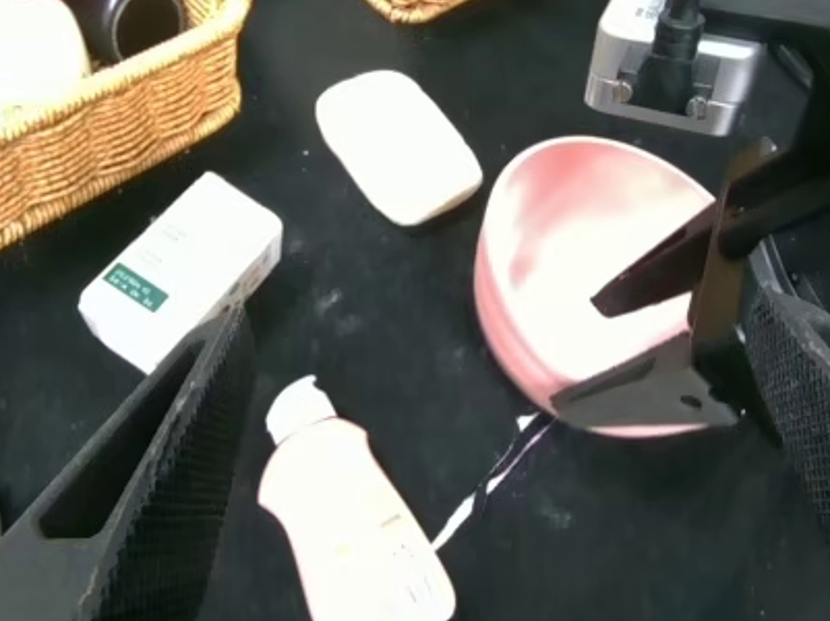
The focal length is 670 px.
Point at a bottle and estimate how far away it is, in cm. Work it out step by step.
Position in the image: (379, 590)
Opposite edges: (292, 545), (398, 493)
Size in pixels = √((398 - 292)² + (545 - 493)²) = 118 px
Physical size ≈ 4.6 cm
Depth = focal length · physical size / size in pixels = 670 · 4.6 / 118 = 26.1 cm
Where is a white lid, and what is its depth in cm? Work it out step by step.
Position in the image: (301, 408)
Opposite edges: (267, 423), (324, 394)
Size in pixels = √((324 - 267)² + (423 - 394)²) = 64 px
Physical size ≈ 2.7 cm
Depth = focal length · physical size / size in pixels = 670 · 2.7 / 64 = 28.3 cm
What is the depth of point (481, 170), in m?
0.381
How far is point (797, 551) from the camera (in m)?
0.346
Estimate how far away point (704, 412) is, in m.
0.212
